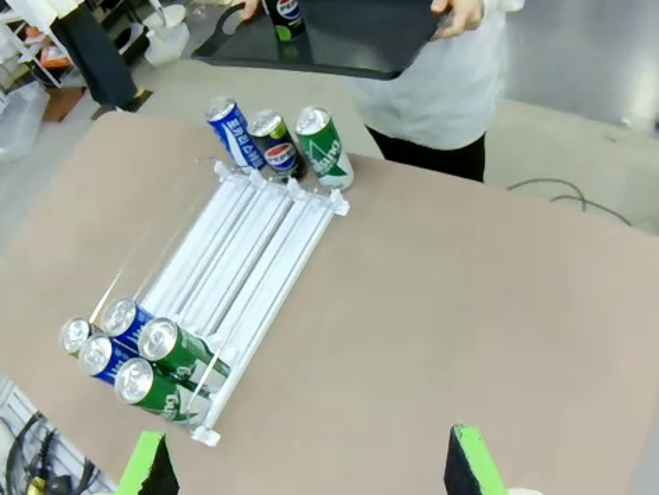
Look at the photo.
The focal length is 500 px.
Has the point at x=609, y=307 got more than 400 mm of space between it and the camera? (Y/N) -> Y.
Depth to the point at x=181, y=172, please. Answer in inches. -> 35 in.
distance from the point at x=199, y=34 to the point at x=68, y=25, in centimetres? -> 99 cm.
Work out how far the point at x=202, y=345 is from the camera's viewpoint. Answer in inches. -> 23 in.
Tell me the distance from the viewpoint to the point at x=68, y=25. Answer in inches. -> 82 in.
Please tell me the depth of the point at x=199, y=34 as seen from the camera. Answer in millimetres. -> 2925 mm.
